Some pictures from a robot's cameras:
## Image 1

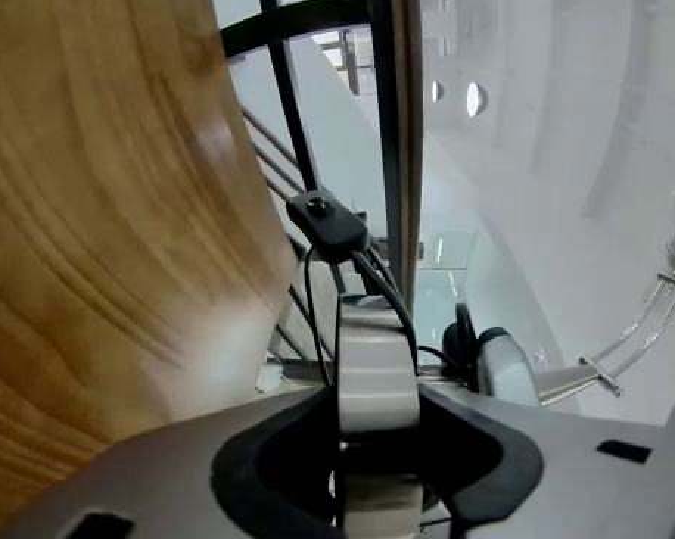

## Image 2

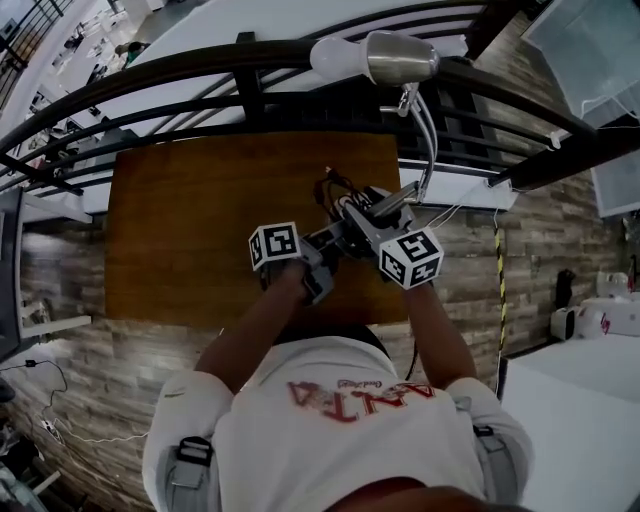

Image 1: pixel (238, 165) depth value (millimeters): 315
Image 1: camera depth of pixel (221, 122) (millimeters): 271
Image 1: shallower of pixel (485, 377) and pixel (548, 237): pixel (485, 377)
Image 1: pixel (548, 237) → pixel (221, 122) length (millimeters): 2843
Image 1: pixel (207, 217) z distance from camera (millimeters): 262
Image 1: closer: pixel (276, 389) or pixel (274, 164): pixel (276, 389)
